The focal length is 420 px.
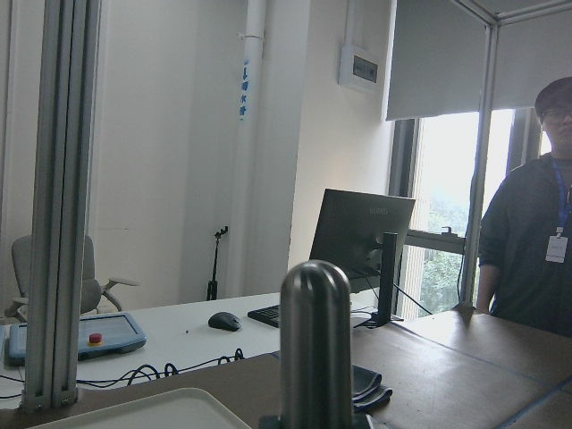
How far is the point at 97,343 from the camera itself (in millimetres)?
994

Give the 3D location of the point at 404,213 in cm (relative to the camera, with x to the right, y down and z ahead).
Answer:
(41.0, -1.3, 144.6)

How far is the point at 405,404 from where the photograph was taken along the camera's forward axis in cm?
67.7

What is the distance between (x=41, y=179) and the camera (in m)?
0.546

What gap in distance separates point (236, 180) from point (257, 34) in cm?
94.1

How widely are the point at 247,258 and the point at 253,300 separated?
116.1cm

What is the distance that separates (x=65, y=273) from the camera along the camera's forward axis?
0.569 metres

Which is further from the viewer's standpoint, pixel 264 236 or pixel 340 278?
pixel 264 236

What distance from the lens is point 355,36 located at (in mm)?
2730

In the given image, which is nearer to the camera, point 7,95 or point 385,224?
point 385,224

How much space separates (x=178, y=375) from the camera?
71.0 centimetres

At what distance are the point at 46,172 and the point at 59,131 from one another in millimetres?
57

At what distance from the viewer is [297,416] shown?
112 mm

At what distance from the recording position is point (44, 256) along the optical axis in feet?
1.811

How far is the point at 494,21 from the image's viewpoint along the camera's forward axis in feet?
4.243

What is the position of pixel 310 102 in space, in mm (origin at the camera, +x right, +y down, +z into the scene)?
(147, -697, 2530)

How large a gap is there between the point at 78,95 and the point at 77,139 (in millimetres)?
60

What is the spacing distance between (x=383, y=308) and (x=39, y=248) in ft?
3.169

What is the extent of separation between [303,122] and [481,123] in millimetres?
1325

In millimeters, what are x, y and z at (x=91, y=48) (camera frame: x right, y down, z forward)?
(-264, -228, 562)

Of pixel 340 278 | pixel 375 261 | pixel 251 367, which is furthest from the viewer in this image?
pixel 375 261

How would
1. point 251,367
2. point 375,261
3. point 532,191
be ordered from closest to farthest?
point 251,367
point 375,261
point 532,191

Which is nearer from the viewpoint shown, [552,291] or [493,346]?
[493,346]
